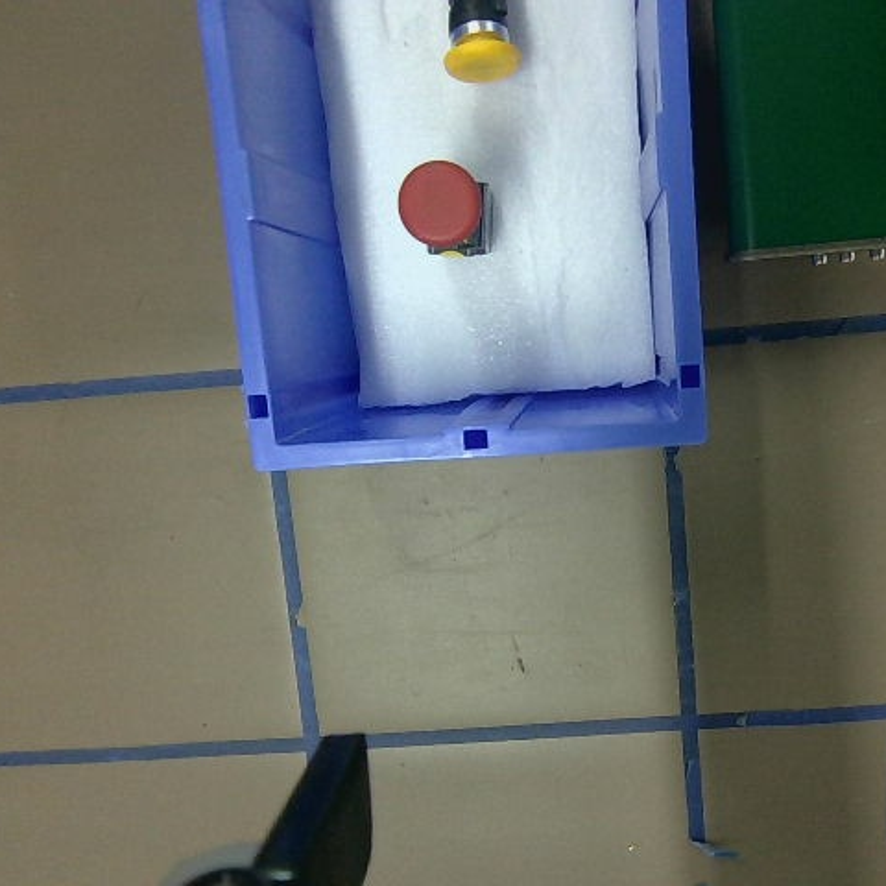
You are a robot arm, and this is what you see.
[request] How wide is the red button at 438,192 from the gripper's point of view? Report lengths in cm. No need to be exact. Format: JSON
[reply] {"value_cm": 4}
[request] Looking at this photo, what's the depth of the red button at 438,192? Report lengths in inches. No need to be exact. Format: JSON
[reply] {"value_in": 16}
